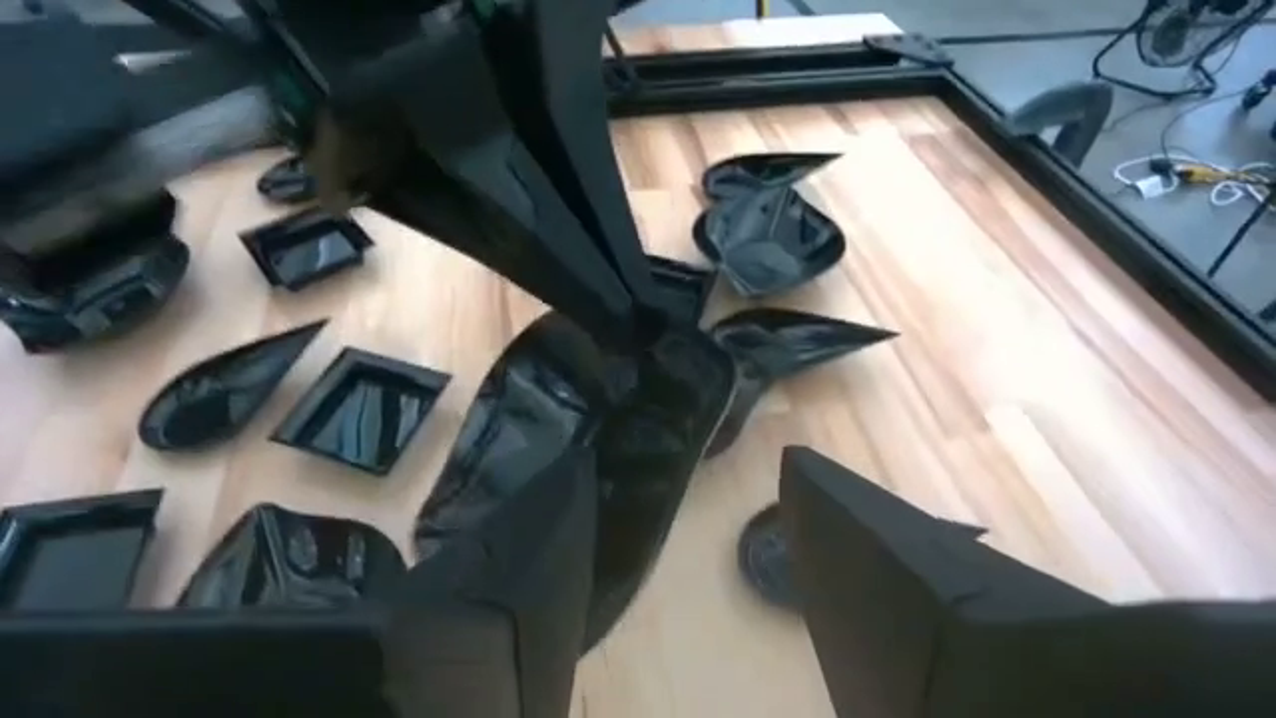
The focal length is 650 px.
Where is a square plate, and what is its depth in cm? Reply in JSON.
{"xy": [312, 242], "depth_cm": 39.3}
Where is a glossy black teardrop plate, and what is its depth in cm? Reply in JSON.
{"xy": [202, 409], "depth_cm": 31.0}
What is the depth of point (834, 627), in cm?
8.5
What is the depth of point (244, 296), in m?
0.38
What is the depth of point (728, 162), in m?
0.47
